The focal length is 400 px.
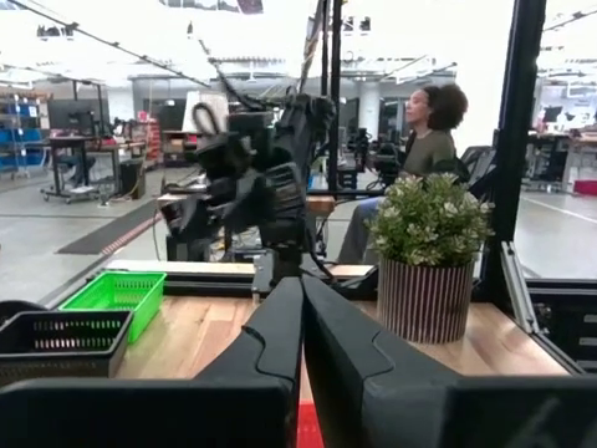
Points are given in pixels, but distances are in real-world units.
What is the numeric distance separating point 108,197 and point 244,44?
8.316 feet

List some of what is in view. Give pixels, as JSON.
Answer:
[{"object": "person", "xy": [429, 131]}]

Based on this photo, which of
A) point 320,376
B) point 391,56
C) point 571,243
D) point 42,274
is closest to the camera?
point 320,376

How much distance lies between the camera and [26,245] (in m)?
3.434

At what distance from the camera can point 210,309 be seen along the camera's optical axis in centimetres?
67.6

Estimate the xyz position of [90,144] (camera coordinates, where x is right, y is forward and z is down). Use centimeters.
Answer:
(-257.2, 477.8, -97.6)

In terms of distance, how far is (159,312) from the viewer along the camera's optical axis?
656 millimetres

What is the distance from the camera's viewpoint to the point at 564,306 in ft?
2.342

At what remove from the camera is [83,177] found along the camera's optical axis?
195.31 inches

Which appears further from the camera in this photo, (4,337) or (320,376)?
(4,337)

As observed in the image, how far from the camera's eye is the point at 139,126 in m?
4.811

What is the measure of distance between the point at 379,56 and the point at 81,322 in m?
4.429

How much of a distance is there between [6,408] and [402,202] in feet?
1.875

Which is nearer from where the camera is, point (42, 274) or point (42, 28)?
point (42, 274)

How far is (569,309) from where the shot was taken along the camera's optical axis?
0.714 m

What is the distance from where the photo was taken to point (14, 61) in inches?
175.96

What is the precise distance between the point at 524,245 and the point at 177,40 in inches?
160.26

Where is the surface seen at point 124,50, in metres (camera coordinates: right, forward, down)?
(-1.991, 4.469, -1.991)
